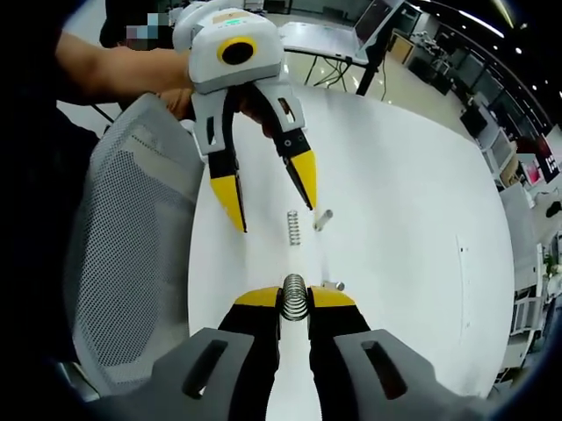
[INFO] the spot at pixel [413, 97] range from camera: 2215 mm
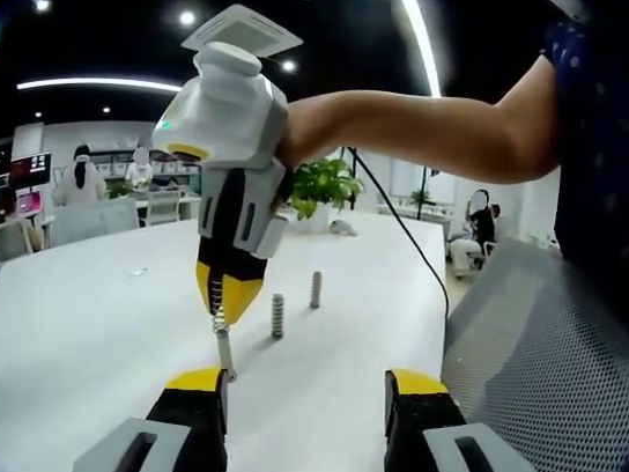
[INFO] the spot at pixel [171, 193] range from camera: 2737 mm
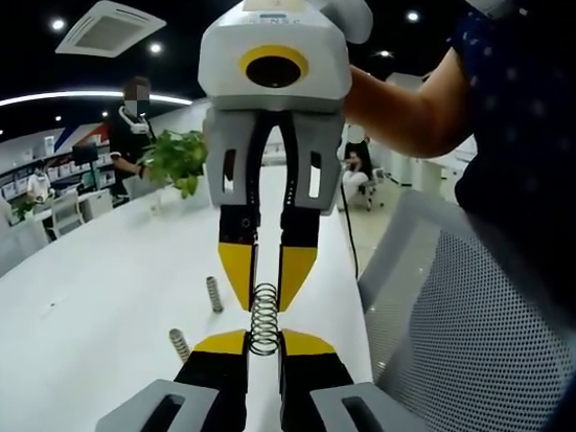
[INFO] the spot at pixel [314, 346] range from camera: 80 mm
